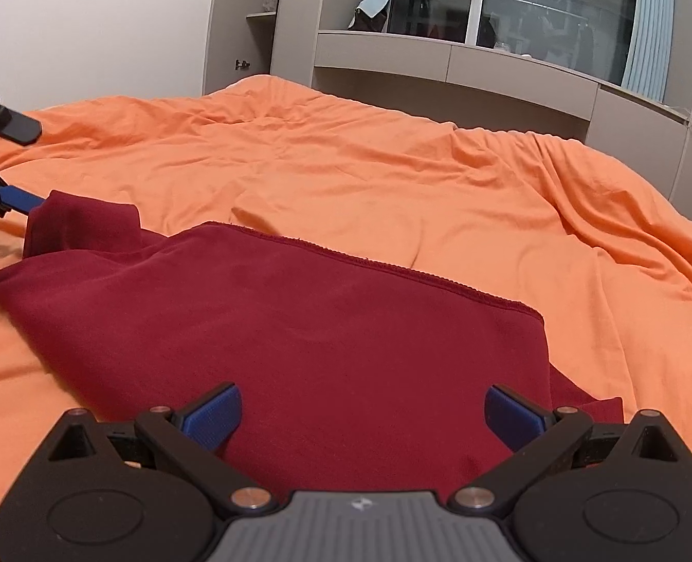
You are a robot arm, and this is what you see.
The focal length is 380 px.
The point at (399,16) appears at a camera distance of 2.0 meters.
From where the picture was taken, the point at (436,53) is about 1.5 meters away.
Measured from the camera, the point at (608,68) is 1.7 meters away.
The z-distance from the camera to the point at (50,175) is 0.5 meters.
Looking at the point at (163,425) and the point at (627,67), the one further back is the point at (627,67).
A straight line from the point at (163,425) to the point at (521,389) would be 0.2 meters long.
